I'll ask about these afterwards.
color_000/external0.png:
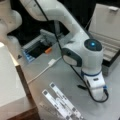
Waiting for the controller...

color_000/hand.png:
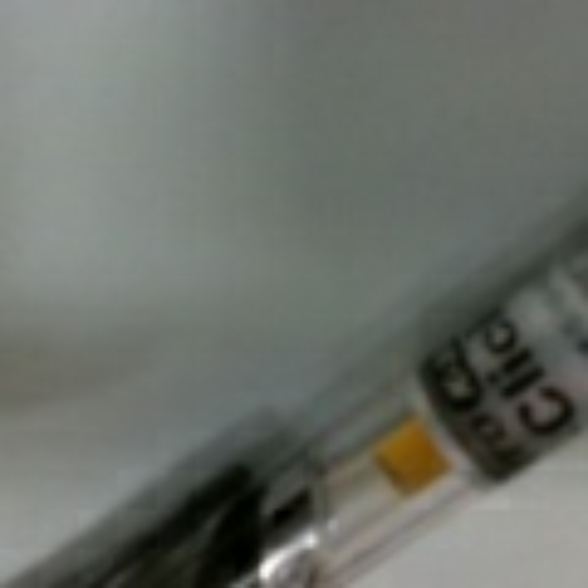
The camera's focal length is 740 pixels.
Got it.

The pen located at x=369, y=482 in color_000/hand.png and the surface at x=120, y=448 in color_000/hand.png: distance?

0.025 m

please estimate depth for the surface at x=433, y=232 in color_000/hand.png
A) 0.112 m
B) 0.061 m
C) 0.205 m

B

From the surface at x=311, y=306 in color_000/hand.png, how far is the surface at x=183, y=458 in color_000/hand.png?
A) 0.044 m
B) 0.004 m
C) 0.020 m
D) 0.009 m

C

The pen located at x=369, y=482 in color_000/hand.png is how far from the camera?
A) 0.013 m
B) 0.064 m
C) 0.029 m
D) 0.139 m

B

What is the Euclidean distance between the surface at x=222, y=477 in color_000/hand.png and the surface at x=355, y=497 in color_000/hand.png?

0.013 m

